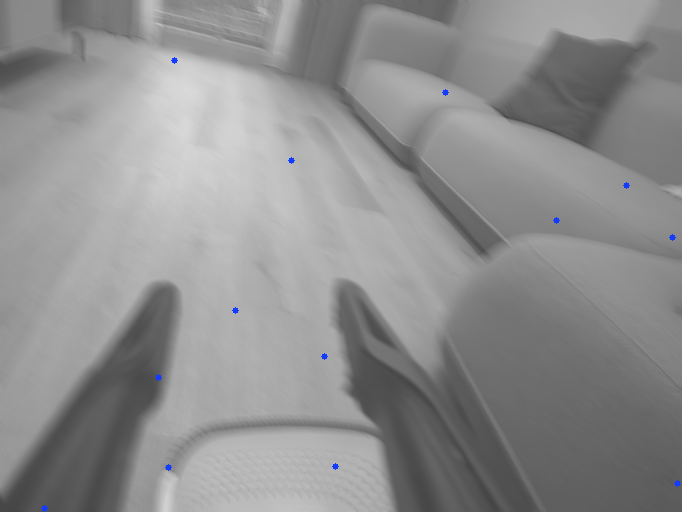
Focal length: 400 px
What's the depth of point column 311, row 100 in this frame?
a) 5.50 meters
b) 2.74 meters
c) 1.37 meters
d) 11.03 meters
b
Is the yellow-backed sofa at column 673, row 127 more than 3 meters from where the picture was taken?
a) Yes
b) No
b
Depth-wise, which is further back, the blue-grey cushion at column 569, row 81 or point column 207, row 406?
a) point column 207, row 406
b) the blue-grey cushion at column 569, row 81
b
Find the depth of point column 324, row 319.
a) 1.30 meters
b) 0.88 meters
b
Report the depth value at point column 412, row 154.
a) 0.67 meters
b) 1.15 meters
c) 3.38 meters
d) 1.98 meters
d
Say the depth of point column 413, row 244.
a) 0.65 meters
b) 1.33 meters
b
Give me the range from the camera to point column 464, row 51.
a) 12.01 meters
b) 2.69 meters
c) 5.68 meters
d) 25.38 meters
b
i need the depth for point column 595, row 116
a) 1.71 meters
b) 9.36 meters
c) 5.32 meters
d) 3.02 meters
a
